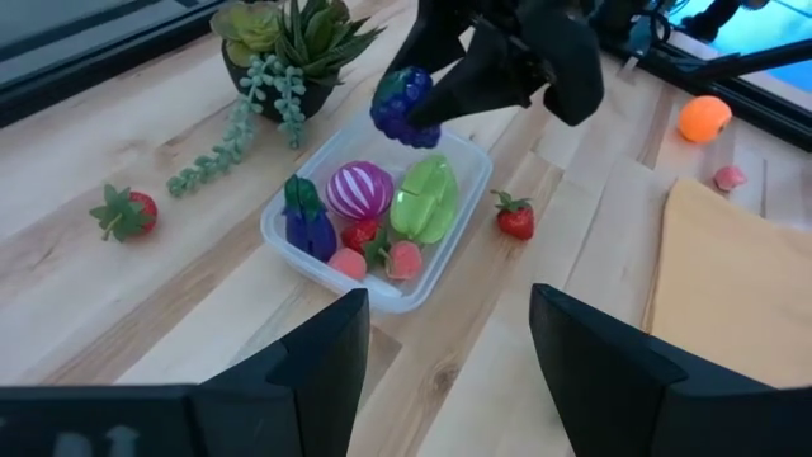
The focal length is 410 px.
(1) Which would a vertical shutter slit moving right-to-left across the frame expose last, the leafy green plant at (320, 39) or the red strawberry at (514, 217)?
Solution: the leafy green plant
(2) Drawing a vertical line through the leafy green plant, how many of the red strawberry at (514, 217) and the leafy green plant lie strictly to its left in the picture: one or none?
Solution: none
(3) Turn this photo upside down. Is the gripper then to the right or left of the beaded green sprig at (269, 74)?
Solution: left
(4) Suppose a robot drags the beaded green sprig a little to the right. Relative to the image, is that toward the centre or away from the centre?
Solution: toward the centre
